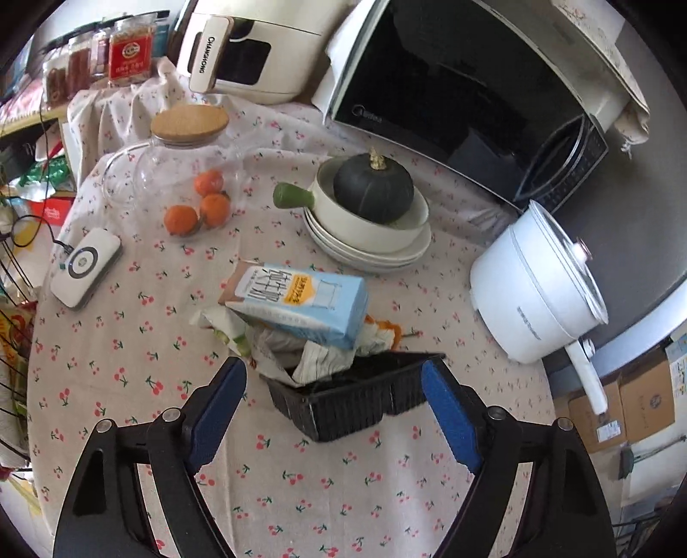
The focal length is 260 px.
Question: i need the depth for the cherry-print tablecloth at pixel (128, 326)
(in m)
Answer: 0.190 meters

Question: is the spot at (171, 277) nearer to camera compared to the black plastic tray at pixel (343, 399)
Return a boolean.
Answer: false

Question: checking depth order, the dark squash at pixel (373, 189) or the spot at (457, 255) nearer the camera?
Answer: the dark squash at pixel (373, 189)

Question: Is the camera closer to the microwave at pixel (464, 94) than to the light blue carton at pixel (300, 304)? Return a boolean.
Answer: false

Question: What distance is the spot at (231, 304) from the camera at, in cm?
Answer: 20.1 centimeters

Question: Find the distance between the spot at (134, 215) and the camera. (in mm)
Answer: 244 millimeters

